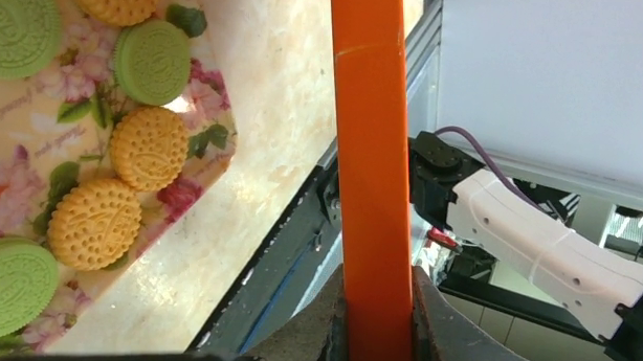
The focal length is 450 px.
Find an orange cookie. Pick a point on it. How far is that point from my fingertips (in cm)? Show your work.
Where the fingertips would meet: pixel (381, 270), depth ≈ 14.9 cm
Orange cookie: pixel (94, 222), depth ≈ 22.3 cm
Forward = object depth - fingertip depth = 22.3 - 14.9 = 7.4 cm
Right of the fingertips ≈ -14.2 cm
Down from the fingertips ≈ -1.4 cm
Straight-line distance = √(forward² + right² + down²) = √(7.4² + (-14.2)² + (-1.4)²) = 16.1 cm
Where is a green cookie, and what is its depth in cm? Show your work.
Pixel: (153, 43)
Opposite edges: (152, 20), (152, 105)
Apparent size = 105 - 20 = 85 px
Real size ≈ 4.2 cm
Depth = focal length · real size / apparent size = 450 · 4.2 / 85 = 22.2 cm
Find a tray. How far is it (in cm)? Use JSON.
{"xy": [20, 132], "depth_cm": 18.8}
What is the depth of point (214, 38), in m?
0.284
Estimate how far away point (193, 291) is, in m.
0.338
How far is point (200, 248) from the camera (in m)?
0.332
